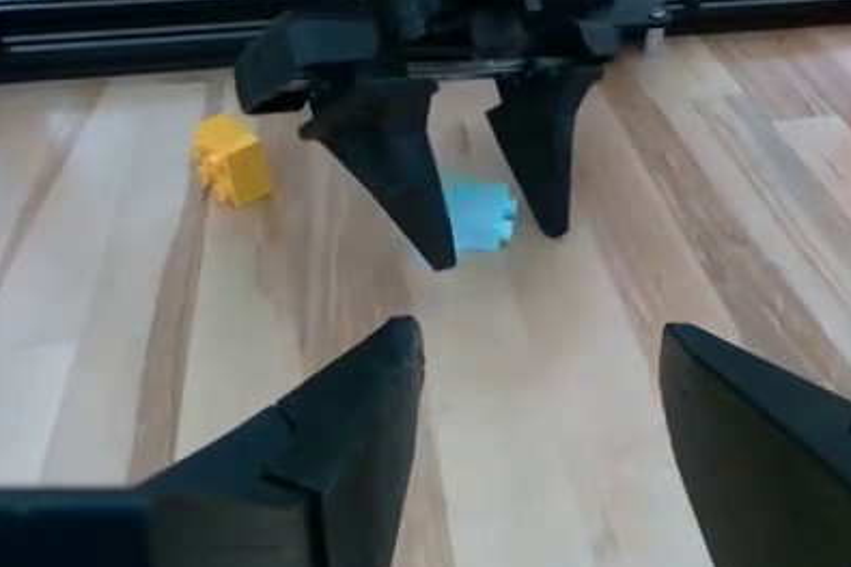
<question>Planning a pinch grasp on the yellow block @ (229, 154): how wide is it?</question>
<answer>0.032 m</answer>
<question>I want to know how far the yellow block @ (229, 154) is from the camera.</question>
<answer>0.319 m</answer>
